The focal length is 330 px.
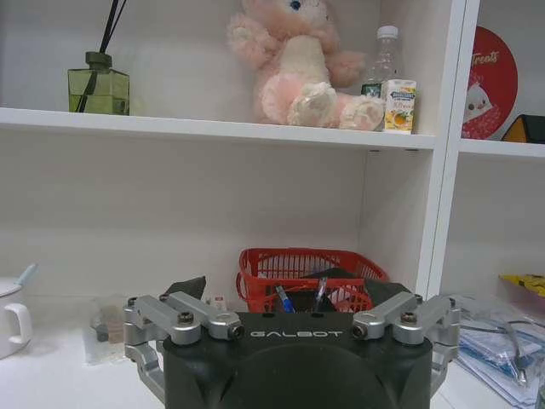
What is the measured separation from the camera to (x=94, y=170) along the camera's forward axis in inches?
25.34

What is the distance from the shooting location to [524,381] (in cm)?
45.9

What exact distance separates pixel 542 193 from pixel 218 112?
73.8cm

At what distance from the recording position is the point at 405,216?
524mm

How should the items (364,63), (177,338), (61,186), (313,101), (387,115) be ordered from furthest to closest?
(61,186) > (364,63) > (387,115) > (313,101) > (177,338)

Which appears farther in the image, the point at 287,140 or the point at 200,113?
the point at 200,113

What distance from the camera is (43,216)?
0.65 meters

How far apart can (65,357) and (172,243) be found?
265 millimetres

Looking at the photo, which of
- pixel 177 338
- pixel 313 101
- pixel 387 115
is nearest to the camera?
pixel 177 338

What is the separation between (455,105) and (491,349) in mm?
363

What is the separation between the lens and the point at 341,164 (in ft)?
2.26

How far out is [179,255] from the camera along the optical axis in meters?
0.69

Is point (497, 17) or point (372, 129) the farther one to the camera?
point (497, 17)

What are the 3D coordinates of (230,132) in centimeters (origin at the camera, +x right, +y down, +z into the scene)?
(-4.8, -9.5, 42.5)

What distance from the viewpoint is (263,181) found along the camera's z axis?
0.68 meters

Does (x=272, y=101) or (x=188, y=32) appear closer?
(x=272, y=101)

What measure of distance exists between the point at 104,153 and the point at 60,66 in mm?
173

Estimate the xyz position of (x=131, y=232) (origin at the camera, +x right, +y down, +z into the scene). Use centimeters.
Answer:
(-27.5, 5.1, 66.9)

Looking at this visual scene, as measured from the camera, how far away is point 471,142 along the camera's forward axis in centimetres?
46.1

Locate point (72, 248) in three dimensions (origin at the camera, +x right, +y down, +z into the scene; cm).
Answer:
(-39.2, 8.3, 66.4)

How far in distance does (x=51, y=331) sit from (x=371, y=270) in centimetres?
56.4

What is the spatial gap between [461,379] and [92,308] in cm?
61.8

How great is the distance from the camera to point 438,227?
0.47 metres
